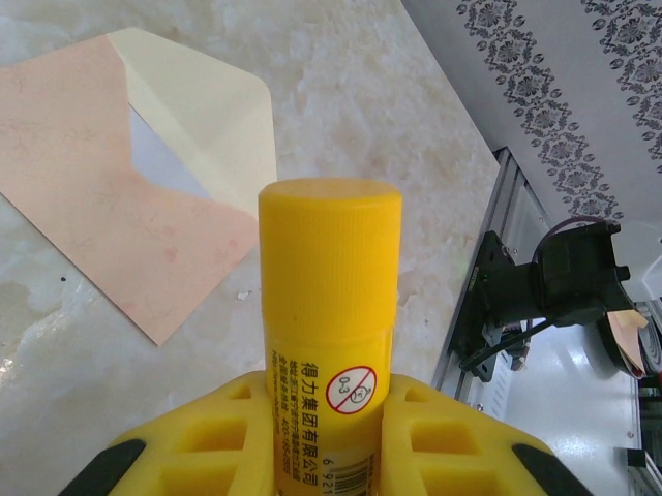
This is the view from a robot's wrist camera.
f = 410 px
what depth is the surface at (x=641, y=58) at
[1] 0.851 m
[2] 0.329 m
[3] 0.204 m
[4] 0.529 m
[4] 0.529 m
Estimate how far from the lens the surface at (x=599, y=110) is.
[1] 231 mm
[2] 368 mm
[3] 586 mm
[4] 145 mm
[3] 586 mm
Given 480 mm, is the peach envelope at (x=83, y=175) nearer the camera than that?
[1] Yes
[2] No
[1] Yes
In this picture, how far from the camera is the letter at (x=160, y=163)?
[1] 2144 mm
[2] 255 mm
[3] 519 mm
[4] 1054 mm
[2] 255 mm
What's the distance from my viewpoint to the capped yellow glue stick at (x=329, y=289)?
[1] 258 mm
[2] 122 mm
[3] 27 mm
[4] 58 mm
[4] 58 mm
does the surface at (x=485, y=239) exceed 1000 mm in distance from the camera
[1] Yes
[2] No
[2] No
